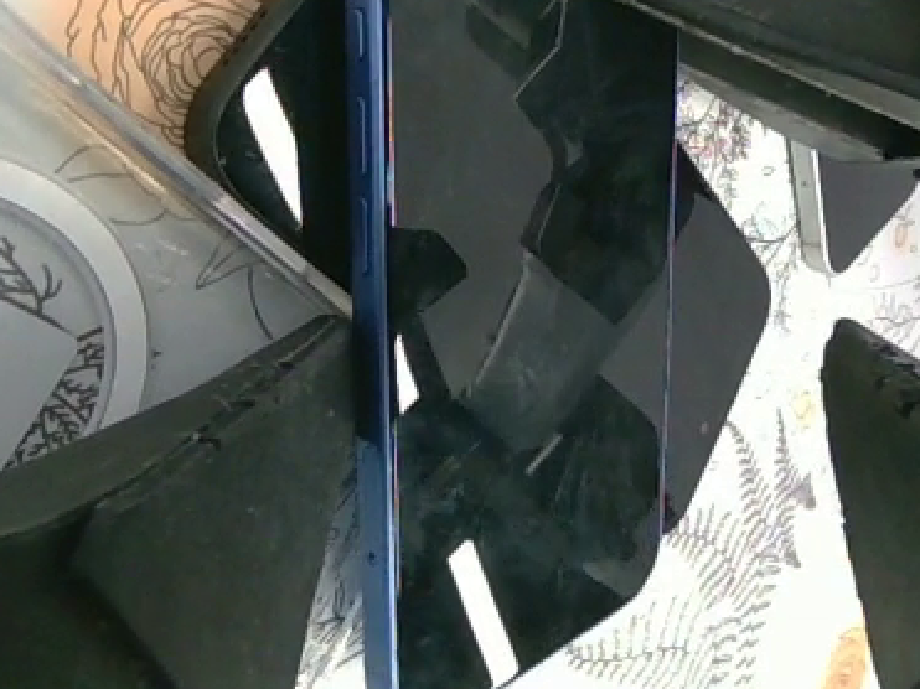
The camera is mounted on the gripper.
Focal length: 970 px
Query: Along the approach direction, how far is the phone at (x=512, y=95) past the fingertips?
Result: 3.0 centimeters
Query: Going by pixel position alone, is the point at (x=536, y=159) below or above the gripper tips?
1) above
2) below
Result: 1)
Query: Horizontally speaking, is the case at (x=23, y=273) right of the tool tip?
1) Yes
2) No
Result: 2)
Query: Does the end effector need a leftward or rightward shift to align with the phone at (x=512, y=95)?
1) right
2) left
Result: 2)
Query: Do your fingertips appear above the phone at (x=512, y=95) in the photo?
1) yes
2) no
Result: 2)
